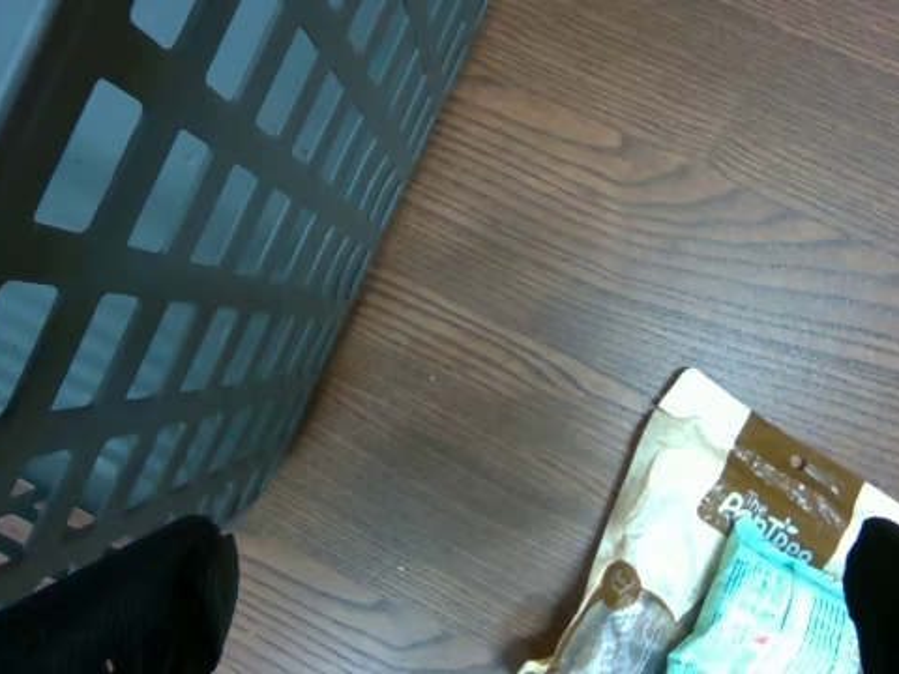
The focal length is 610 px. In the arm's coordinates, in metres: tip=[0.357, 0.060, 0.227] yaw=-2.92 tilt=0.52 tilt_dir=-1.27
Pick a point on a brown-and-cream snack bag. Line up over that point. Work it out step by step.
Brown-and-cream snack bag: pixel (723, 468)
Going straight down, the gripper lands at: (536, 428)
Error right in the image: about 0.095 m
Error up in the image: about -0.018 m
Image right, in the arm's axes = (cos(yaw), sin(yaw)) = (cos(-2.92), sin(-2.92)) = (-0.976, -0.220)
Image up, in the arm's axes = (-sin(yaw), cos(yaw)) = (0.220, -0.976)
Move = error right * image right + error up * image up = 0.095 * (-0.976, -0.220) + (-0.018) * (0.220, -0.976) = (-0.097, -0.003) m
Target = tip + move = (0.357, 0.060) + (-0.097, -0.003) = (0.260, 0.057) m
Length of the move = sqrt((-0.097)^2 + (-0.003)^2) = 0.097 m
Lined up already (within 0.02 m)? 0.097 >= 0.02, so no
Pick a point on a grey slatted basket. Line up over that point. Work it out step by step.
Grey slatted basket: pixel (227, 205)
Going straight down, the gripper lands at: (536, 428)
Error right in the image: about -0.078 m
Error up in the image: about 0.072 m
Image right, in the arm's axes = (cos(yaw), sin(yaw)) = (cos(-2.92), sin(-2.92)) = (-0.976, -0.220)
Image up, in the arm's axes = (-sin(yaw), cos(yaw)) = (0.220, -0.976)
Move = error right * image right + error up * image up = -0.078 * (-0.976, -0.220) + 0.072 * (0.220, -0.976) = (0.092, -0.053) m
Target = tip + move = (0.357, 0.060) + (0.092, -0.053) = (0.449, 0.007) m
Length of the move = sqrt(0.092^2 + (-0.053)^2) = 0.106 m
Lined up already (within 0.02 m)? 0.106 >= 0.02, so no
